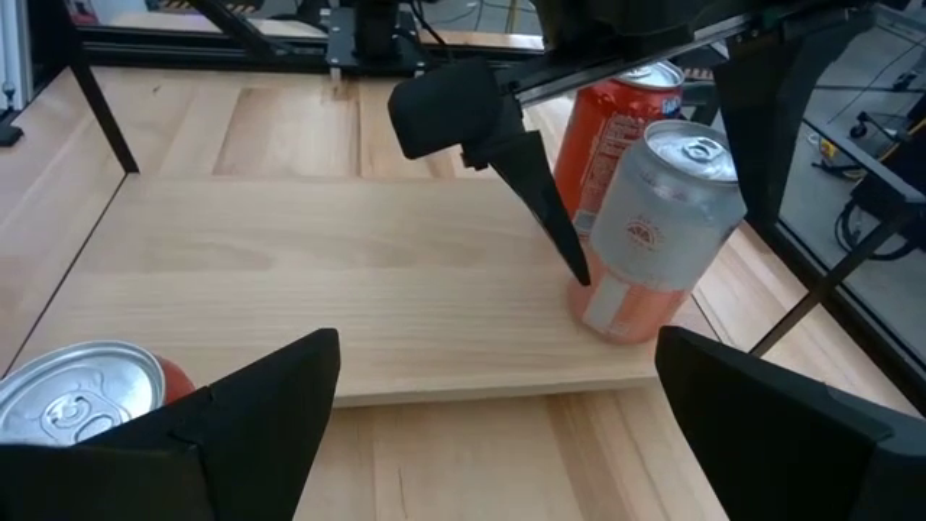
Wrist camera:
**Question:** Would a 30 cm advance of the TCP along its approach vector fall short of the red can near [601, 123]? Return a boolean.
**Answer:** false

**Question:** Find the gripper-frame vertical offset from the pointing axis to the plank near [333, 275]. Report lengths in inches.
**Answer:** down: 2.4 in

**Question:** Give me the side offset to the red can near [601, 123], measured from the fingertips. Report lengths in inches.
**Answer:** right: 3.0 in

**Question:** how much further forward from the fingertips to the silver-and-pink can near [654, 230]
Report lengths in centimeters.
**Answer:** 12.7 cm

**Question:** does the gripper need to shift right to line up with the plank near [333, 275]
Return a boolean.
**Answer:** false

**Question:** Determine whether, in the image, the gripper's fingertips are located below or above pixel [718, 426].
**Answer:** above

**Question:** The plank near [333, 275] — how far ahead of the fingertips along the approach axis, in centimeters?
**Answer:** 19.3 cm

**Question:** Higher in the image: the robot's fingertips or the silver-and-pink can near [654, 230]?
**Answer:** the silver-and-pink can near [654, 230]

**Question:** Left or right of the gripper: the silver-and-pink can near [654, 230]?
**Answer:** right

